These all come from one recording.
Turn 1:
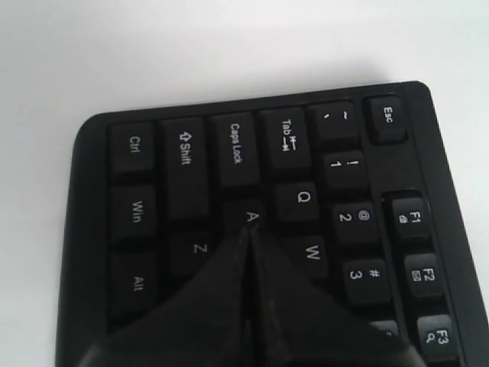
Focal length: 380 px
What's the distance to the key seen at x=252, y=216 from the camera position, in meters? about 0.131 m
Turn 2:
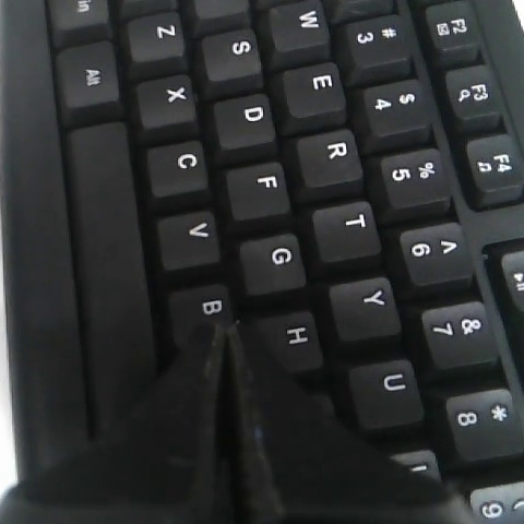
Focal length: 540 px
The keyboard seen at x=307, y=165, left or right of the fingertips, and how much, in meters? right: 0.021 m
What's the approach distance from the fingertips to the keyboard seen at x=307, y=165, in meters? about 0.030 m
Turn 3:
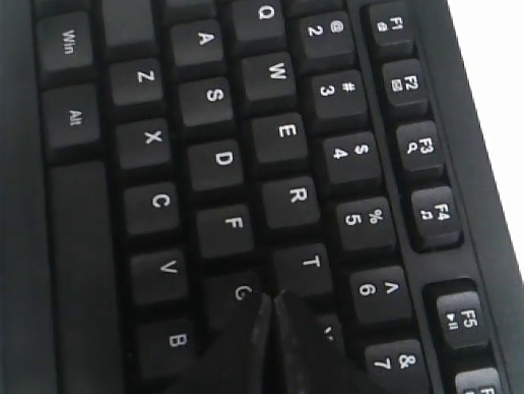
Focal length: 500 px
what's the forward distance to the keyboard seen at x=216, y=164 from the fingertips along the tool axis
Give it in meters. about 0.034 m
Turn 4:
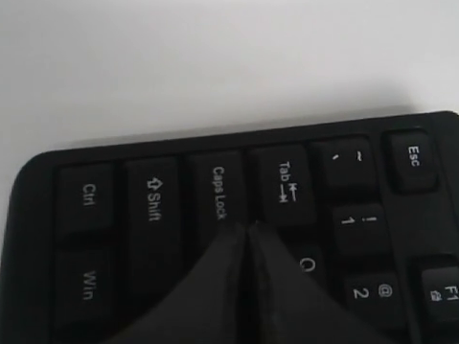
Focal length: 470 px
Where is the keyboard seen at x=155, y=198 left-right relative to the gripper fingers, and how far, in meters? left: 0.025 m
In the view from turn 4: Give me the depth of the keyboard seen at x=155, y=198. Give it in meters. about 0.134 m
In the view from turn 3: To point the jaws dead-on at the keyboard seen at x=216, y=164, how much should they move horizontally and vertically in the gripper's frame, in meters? left: 0.015 m and up: 0.038 m
